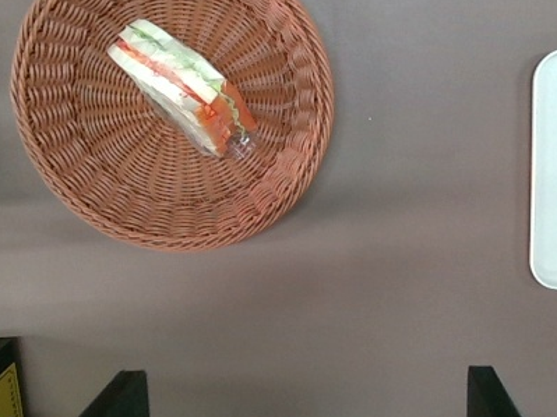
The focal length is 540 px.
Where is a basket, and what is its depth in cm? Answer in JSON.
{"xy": [122, 166], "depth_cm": 55.0}
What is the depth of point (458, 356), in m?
0.624
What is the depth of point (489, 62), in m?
0.568
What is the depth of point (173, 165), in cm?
55.2
